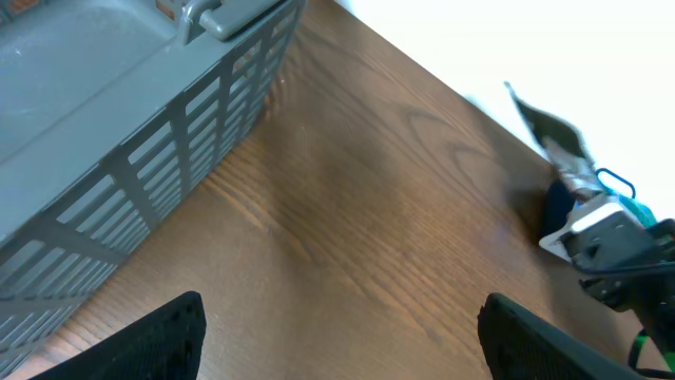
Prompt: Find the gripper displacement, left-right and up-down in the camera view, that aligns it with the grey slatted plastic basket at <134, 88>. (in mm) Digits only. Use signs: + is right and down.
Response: (-66, -53)

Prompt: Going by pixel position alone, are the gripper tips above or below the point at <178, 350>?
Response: above

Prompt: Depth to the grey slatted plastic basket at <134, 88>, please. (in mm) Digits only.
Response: 111

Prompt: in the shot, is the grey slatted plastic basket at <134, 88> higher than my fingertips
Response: yes

